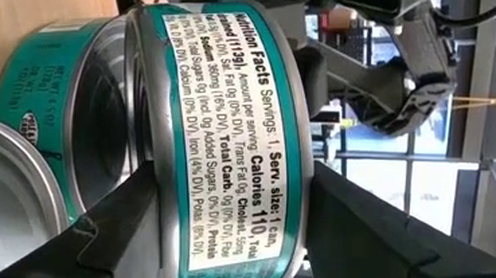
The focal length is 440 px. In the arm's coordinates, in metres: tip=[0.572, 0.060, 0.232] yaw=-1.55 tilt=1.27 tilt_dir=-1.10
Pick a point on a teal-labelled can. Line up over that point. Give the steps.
Teal-labelled can: pixel (221, 153)
Where the gripper would land: (51, 175)
Offset right in the picture ≈ -0.018 m, ignoring height (the point only appears right of the landing spot because of the viewpoint)
Offset up in the picture ≈ 0.008 m
Picture right, in the arm's axes = (cos(yaw), sin(yaw)) = (cos(-1.55), sin(-1.55)) = (0.021, -1.000)
Picture up, in the arm's axes = (-sin(yaw), cos(yaw)) = (1.000, 0.021)
Move = offset right × picture right + offset up × picture up = -0.018 × (0.021, -1.000) + 0.008 × (1.000, 0.021) = (0.008, 0.018) m
Goal = tip + move = (0.572, 0.060) + (0.008, 0.018) = (0.580, 0.078) m
Distance to move = √(0.008² + 0.018²) = 0.01970 m
Lined up already (within 0.02 m)? 0.01970 < 0.02, so yes
